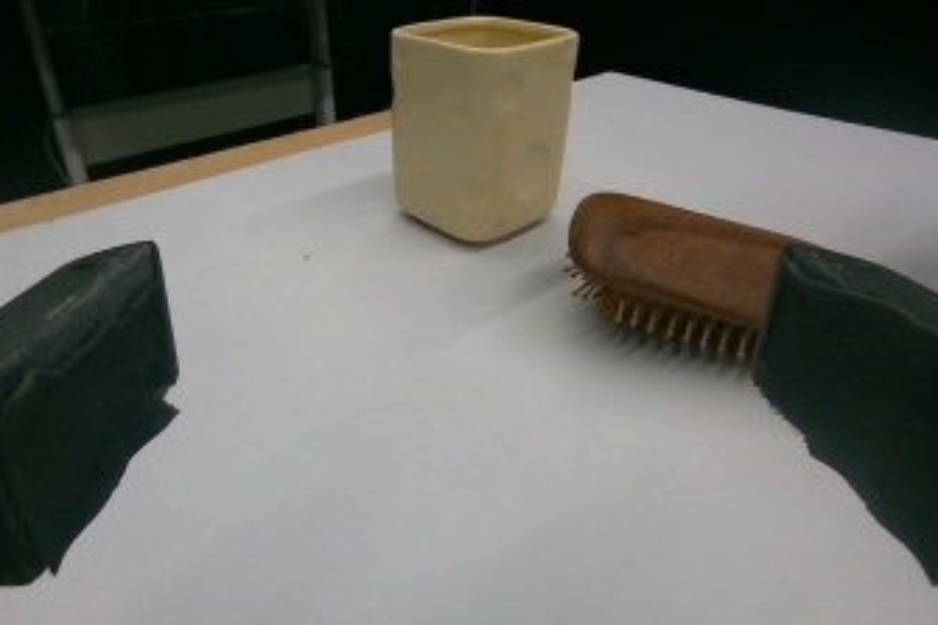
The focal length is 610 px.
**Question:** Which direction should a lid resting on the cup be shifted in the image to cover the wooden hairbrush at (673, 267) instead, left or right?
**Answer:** Right

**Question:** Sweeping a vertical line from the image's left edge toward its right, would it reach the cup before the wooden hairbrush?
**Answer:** Yes

